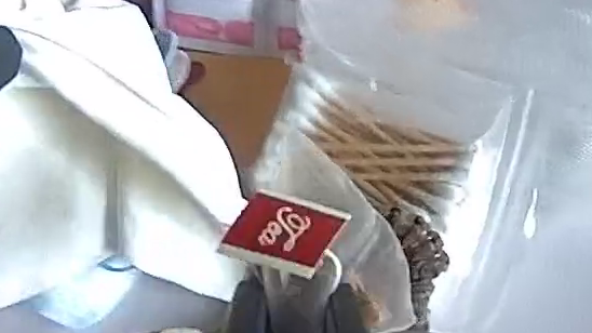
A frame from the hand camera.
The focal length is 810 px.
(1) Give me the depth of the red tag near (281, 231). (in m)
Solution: Around 0.140 m
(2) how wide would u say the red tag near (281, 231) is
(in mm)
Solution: Around 18 mm
